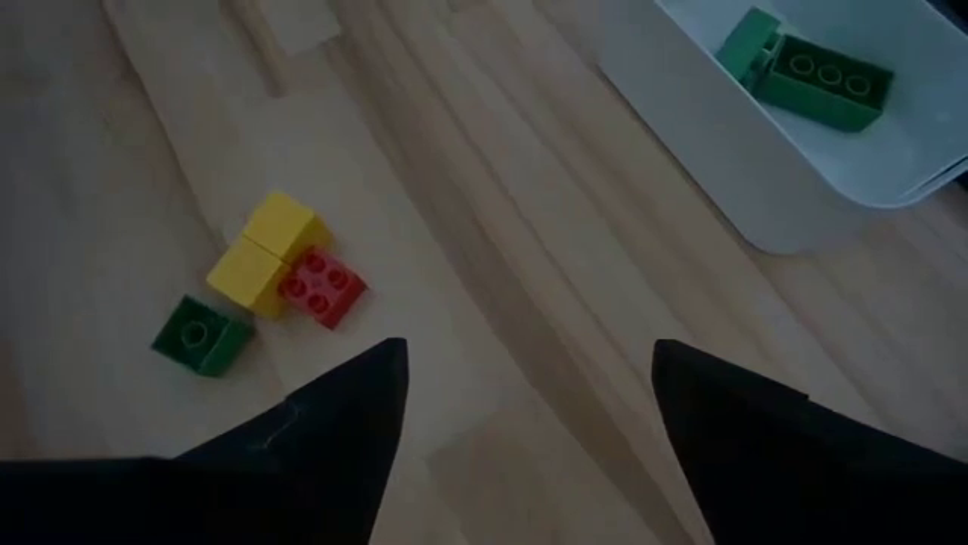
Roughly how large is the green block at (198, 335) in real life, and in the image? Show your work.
Physical size ≈ 3.8 cm
Opposite edges: (168, 319), (236, 356)
Apparent size = √((236 − 168)² + (356 − 319)²) = 77 px
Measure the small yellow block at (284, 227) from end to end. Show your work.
Physical size ≈ 3.6 cm
Opposite edges: (256, 209), (314, 246)
Apparent size = √((314 − 256)² + (246 − 209)²) = 69 px
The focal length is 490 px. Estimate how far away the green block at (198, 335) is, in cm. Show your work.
Distance from the camera = focal length × physical size / apparent size = 490 × 3.8 / 77 = 24.2 cm
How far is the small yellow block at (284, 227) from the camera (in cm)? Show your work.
Distance from the camera = focal length × physical size / apparent size = 490 × 3.6 / 69 = 25.6 cm
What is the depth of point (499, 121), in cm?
30.9
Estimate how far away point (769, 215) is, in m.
0.25
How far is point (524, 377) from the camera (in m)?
0.26
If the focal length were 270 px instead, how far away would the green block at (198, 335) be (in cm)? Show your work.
Distance from the camera = focal length × physical size / apparent size = 270 × 3.8 / 77 = 13.3 cm
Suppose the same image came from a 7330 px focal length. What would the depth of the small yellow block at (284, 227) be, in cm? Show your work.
Distance from the camera = focal length × physical size / apparent size = 7330 × 3.6 / 69 = 382.4 cm
